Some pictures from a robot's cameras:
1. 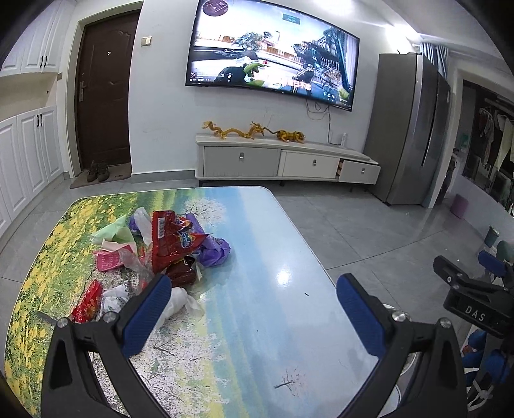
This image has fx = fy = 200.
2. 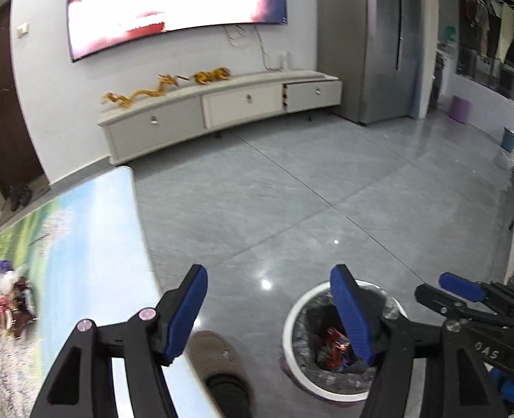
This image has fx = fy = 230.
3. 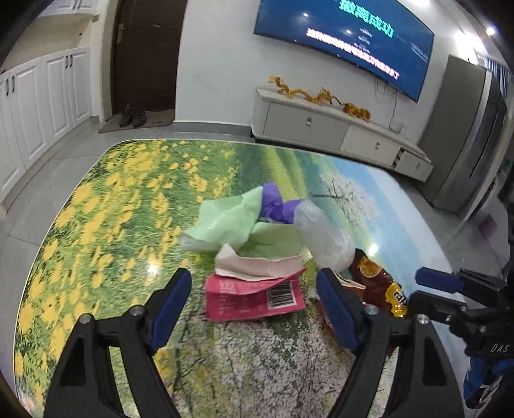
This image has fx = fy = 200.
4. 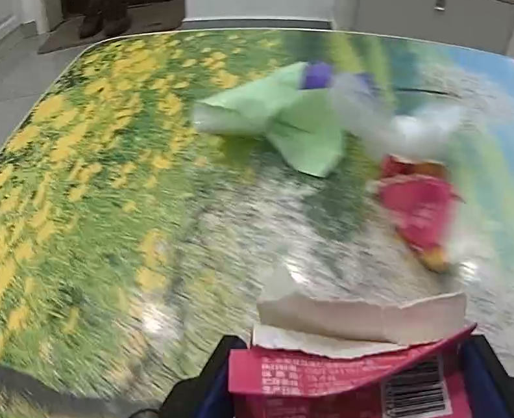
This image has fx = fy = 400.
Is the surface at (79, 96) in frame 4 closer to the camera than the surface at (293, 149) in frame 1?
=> Yes
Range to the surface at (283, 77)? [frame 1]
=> Roughly 129.7 centimeters
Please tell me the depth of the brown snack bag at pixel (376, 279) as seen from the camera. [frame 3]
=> Roughly 13.6 centimeters
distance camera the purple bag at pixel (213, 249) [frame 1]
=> Roughly 27.5 centimeters
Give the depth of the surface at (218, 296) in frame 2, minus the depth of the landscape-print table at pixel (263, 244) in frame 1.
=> 34.6 centimeters
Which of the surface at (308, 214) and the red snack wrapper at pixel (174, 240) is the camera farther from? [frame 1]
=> The surface at (308, 214)
